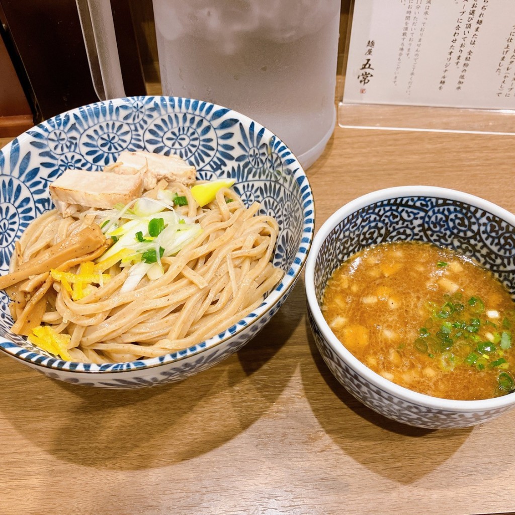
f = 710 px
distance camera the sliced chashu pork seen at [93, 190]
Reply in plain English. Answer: The sliced chashu pork seen at [93, 190] sits about 18.9 inches away.
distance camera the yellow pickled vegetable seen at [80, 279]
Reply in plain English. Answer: 17.5 inches or so.
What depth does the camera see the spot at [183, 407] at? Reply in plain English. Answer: Depth: 17.4 inches.
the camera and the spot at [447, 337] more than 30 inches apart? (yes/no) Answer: No.
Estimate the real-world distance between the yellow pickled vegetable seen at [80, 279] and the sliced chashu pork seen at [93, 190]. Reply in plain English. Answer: roughly 2.7 inches
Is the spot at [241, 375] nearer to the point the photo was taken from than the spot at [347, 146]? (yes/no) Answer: Yes.
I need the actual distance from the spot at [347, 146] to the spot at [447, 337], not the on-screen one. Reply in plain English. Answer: Straight line: 9.5 inches.
